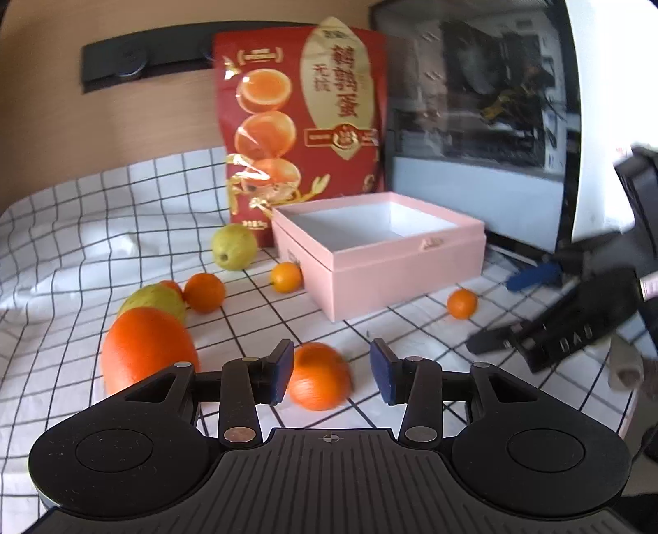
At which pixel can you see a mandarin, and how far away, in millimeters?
(320,377), 170 millimeters

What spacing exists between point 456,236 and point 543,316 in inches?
6.34

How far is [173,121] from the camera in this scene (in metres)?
0.406

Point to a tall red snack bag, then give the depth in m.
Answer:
(300, 136), 0.410 m

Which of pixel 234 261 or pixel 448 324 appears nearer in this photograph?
pixel 448 324

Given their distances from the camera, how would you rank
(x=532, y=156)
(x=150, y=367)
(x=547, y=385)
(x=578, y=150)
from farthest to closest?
(x=532, y=156), (x=578, y=150), (x=547, y=385), (x=150, y=367)

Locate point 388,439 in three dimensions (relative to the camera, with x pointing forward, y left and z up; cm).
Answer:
(6.0, -1.3, -3.8)

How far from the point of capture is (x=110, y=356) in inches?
5.72

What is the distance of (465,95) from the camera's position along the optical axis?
366 millimetres

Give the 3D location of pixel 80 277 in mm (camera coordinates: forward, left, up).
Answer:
(322, 343, -9)

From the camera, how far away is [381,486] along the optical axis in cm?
4.6

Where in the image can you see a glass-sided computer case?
(473,119)

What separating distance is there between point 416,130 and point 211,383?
1.791ft

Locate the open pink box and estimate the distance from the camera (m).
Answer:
[378,251], 0.271 m

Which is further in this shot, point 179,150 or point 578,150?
point 179,150

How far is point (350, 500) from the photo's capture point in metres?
0.043

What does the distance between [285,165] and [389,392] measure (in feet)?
1.238

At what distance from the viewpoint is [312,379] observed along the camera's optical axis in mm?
170

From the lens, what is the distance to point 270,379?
0.099m

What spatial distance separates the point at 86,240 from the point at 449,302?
0.475 metres

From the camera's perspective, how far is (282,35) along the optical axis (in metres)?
0.365
